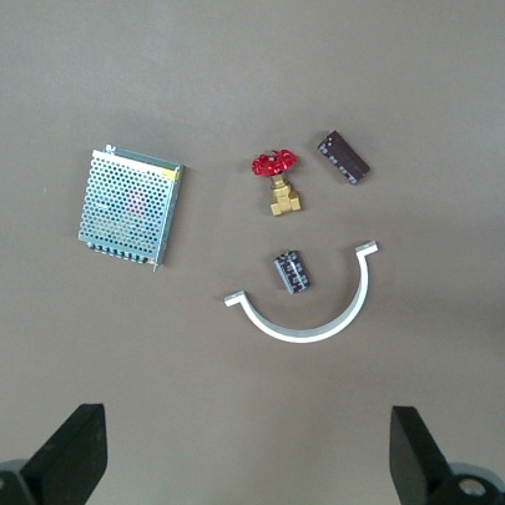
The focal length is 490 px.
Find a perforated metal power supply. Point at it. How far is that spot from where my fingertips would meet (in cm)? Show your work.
Where the fingertips would meet: pixel (247, 432), depth ≈ 16.4 cm
Perforated metal power supply: pixel (131, 188), depth ≈ 56.5 cm
Ahead = object depth - fingertip depth = 56.5 - 16.4 = 40.1 cm
Right of the fingertips ≈ -16.1 cm
Down from the fingertips ≈ -13.3 cm
Distance = sqrt(ahead^2 + right^2 + down^2) = sqrt(40.1^2 + (-16.1)^2 + (-13.3)^2) = 45.2 cm
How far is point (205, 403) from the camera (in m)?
0.656
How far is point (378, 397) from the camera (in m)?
0.644
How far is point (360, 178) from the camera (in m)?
0.584
